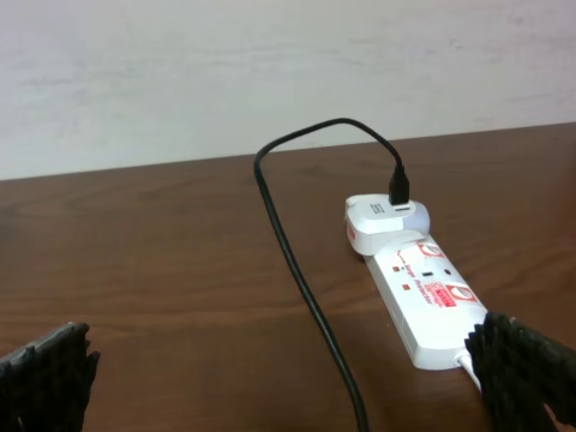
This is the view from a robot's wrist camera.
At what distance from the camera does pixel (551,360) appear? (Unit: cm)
7.0 centimeters
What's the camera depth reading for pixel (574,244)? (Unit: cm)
38.9 centimeters
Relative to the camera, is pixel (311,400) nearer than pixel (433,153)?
yep
